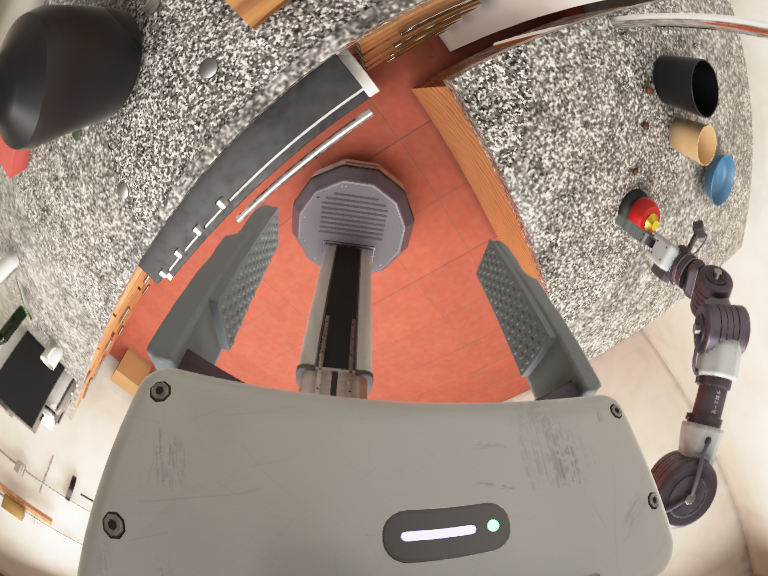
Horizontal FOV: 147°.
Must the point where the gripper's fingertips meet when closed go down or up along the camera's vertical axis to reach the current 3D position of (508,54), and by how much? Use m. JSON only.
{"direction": "up", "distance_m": 0.344}

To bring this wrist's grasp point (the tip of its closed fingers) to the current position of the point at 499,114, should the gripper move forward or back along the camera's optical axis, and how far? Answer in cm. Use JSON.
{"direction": "forward", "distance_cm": 26.0}

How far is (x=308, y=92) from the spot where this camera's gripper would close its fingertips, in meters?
0.395

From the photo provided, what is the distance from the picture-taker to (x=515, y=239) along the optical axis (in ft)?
3.167

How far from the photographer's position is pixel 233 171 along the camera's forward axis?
46.0cm

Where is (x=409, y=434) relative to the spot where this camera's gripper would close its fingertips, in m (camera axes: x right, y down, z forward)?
(0.004, 0.046, -0.101)

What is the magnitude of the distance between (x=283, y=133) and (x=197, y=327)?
0.462 metres

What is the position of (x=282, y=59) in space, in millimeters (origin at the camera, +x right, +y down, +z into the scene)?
(-154, -346, 341)

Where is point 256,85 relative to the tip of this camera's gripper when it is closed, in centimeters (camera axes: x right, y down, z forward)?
(-19.9, -29.3, 21.7)

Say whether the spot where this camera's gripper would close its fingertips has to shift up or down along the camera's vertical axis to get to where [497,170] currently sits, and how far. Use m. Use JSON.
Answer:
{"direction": "up", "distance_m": 0.189}

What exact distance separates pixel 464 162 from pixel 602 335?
32.10 inches

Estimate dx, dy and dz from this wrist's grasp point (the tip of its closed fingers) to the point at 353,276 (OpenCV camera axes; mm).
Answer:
(-113, -20, 956)

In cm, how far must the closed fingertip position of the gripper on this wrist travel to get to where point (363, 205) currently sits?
107.6

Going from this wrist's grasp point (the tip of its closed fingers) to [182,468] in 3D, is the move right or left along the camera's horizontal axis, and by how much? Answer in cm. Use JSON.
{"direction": "left", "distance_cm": 2.9}

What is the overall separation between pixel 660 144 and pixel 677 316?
1.879 metres

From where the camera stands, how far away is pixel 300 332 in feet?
6.399

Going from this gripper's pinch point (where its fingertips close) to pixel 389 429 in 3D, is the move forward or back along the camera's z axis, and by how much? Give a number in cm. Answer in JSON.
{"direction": "back", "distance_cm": 10.1}

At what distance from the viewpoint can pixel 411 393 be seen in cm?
244.4

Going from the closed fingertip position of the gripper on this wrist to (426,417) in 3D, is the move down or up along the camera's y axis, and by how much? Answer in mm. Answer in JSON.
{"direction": "down", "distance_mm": 45}

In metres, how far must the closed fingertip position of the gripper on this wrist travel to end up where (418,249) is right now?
1.473
